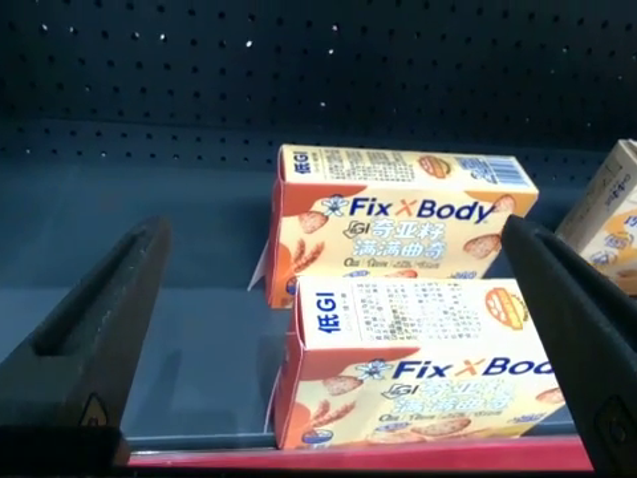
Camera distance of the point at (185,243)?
37.7 cm

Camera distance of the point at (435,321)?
19.6 cm

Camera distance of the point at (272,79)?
38.8 cm

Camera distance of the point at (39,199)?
39.0 cm

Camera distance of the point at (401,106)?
41.9 cm

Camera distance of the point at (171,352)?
31.0 cm

